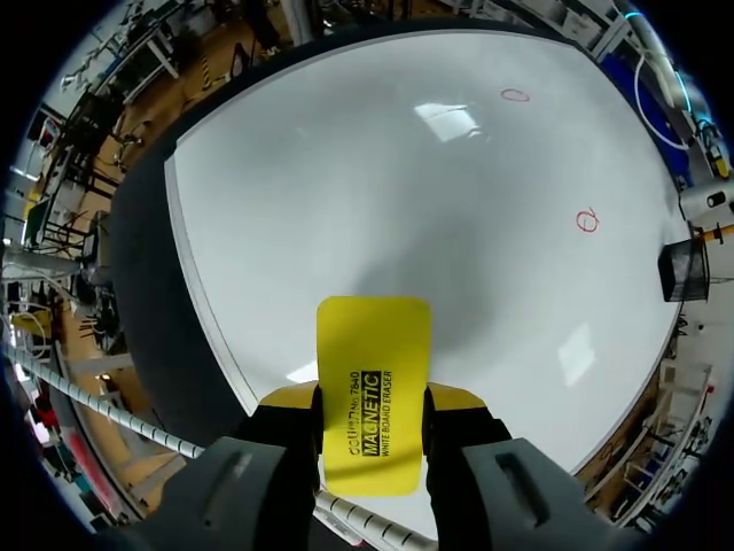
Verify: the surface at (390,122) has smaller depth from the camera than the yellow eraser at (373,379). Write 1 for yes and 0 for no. 0
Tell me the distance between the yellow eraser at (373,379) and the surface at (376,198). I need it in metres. roughly 0.126 metres
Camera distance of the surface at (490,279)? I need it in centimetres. roughly 16.1 centimetres
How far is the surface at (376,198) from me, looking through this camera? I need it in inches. roughly 6.6 inches
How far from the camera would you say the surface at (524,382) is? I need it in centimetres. roughly 15.3 centimetres
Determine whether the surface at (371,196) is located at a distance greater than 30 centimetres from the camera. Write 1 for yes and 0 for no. 0
